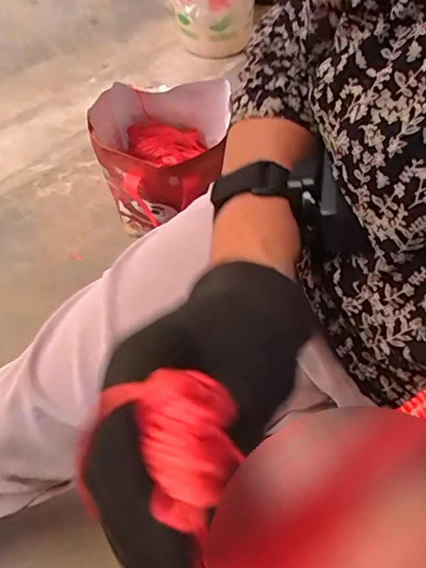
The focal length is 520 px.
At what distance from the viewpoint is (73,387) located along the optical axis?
44.7cm

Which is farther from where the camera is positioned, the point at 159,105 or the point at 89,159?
the point at 89,159

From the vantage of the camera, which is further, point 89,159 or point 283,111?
point 89,159

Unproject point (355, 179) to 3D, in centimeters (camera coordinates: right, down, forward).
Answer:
(7.1, -5.2, 25.7)

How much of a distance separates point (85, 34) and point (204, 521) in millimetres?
1143

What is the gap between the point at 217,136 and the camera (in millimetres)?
860

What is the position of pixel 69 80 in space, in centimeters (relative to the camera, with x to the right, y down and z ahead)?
(-30.0, -42.6, 105.7)

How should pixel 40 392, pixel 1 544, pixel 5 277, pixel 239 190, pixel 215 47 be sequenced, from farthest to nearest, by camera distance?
1. pixel 215 47
2. pixel 5 277
3. pixel 1 544
4. pixel 40 392
5. pixel 239 190

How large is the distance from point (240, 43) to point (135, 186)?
1.477 ft

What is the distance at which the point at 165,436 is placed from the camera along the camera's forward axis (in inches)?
6.34

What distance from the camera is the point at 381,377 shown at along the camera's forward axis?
312mm

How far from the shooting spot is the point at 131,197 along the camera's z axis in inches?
31.29

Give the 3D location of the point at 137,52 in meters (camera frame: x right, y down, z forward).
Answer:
(-0.161, -0.494, 1.074)

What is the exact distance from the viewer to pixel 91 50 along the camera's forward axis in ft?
3.522

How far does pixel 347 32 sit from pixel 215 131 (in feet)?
1.981

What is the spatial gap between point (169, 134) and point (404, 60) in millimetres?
643

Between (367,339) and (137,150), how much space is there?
608mm

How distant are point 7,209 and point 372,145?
2.833 ft

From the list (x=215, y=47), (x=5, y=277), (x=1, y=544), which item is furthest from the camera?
(x=215, y=47)

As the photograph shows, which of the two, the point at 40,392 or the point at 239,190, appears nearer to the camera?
the point at 239,190

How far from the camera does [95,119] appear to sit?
0.739m

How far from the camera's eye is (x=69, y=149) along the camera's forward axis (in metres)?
0.995

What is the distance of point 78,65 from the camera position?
106.7cm
